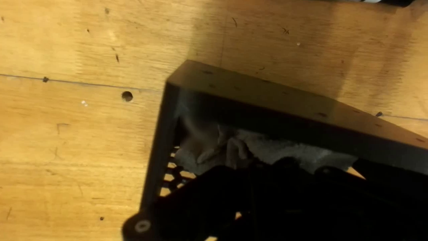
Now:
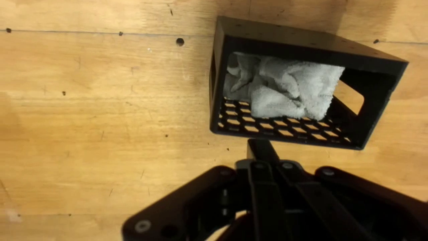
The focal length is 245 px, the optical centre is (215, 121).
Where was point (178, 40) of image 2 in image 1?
[124, 93]
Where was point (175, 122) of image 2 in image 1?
[115, 200]
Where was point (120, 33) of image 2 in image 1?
[45, 79]
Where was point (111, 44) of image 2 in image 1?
[31, 92]
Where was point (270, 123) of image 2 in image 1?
moved
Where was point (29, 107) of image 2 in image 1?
out of view
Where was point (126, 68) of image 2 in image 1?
[50, 125]
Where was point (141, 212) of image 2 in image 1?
on the gripper
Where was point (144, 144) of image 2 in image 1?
[70, 228]
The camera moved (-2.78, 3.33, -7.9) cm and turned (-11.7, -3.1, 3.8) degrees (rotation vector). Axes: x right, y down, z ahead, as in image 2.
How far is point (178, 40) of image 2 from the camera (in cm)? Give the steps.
In image 1: (124, 93)
Lens distortion: small
Corrected for the turn = (124, 93) rotated by (11.7, 3.1, -3.8) degrees = (132, 47)
Parallax in x = 132 - 178 = -46 px
Pixels from centre = 132 - 215 = -83 px
Depth = (focal length · move right - pixels from centre · move ahead) / parallax = (245 · (-2.78) - (-83) · (-7.9)) / (-46) = (-681.1 - 655.7) / (-46) = -1336.8 / (-46) = 29.1 cm
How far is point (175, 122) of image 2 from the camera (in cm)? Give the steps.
In image 1: (115, 200)
Lens distortion: small
Corrected for the turn = (115, 200) rotated by (11.7, 3.1, -3.8) degrees = (138, 152)
Parallax in x = 138 - 175 = -37 px
Pixels from centre = 138 - 215 = -77 px
Depth = (focal length · move right - pixels from centre · move ahead) / parallax = (245 · (-2.78) - (-77) · (-7.9)) / (-37) = (-681.1 - 608.3) / (-37) = -1289.4 / (-37) = 34.8 cm
